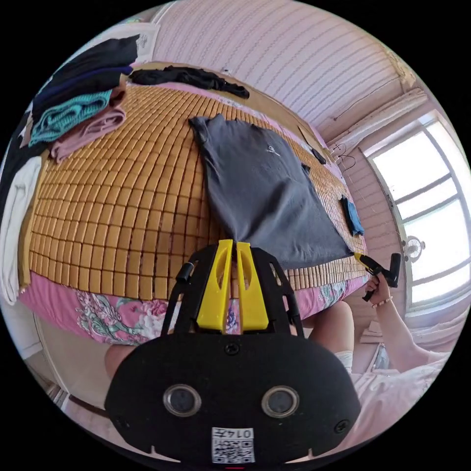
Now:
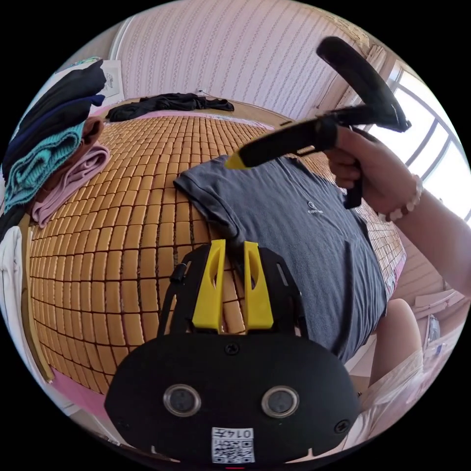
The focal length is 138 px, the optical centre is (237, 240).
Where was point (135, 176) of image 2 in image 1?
[141, 140]
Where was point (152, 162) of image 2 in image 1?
[157, 131]
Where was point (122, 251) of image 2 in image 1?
[120, 188]
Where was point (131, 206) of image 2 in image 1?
[133, 160]
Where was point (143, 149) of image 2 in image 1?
[153, 119]
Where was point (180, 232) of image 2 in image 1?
[161, 185]
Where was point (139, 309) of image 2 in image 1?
[121, 225]
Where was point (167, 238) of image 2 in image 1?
[151, 186]
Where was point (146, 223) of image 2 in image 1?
[141, 175]
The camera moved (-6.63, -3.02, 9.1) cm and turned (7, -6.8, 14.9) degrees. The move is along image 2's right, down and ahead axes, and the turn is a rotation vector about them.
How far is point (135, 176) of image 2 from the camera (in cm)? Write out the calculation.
Match in image 1: (141, 140)
Lens distortion: too large to triangulate
Depth ≈ 20.7 cm
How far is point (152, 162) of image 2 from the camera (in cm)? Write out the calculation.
Match in image 1: (157, 131)
Lens distortion: too large to triangulate
Depth ≈ 23.7 cm
